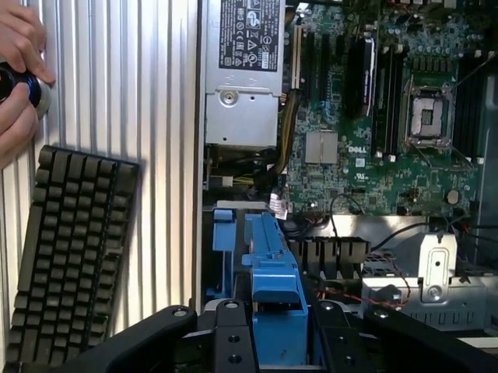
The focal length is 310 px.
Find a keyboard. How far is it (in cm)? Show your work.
Pixel: (71, 248)
Edge pixels: (22, 256), (120, 273)
Size in the image = √((120 − 22)² + (273 − 256)²) = 99 px
True size ≈ 12.3 cm
Distance from the camera = focal length × true size ÷ size in the image = 310 × 12.3 ÷ 99 = 38.5 cm
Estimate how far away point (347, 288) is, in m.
0.360
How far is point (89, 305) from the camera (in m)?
0.410
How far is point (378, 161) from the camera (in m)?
0.436
